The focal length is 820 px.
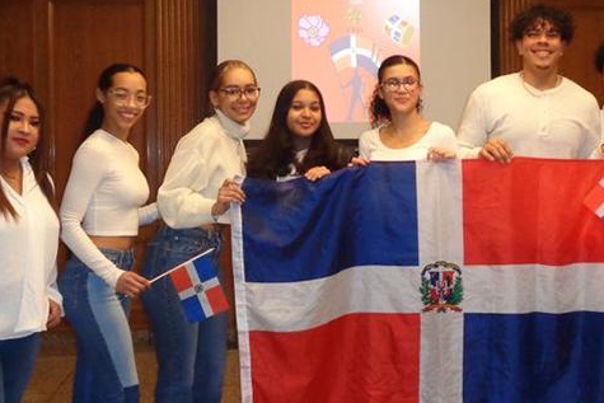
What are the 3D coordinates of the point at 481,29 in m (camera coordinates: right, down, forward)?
(1.29, -1.23, 5.75)

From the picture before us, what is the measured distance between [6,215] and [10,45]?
3886 mm

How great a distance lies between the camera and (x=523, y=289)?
8.94ft

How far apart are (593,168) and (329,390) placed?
117 cm

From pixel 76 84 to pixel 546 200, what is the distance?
3.93 meters

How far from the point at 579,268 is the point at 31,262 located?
5.64 feet

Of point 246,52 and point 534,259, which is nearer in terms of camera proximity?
point 534,259

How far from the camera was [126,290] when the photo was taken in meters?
2.42

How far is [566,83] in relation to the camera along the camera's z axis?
9.63 ft

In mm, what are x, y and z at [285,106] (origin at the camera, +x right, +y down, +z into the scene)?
(-54, -322, 2752)

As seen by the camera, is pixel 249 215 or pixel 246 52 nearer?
pixel 249 215

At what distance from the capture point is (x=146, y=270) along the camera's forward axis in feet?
8.64

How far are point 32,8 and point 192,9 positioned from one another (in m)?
1.08

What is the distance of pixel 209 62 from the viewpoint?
5734 mm

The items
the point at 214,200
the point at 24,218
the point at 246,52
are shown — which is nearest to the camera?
the point at 24,218

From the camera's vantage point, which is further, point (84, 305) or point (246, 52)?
point (246, 52)

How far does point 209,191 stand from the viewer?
2708mm

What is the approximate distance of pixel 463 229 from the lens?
2.74 meters

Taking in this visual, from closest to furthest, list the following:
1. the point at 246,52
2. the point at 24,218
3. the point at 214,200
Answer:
the point at 24,218
the point at 214,200
the point at 246,52

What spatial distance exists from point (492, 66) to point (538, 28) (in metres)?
3.01

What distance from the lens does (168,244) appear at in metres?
2.65

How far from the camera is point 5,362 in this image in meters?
2.30

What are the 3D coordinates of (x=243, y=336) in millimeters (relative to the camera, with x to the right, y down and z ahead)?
(-190, 444, 2724)
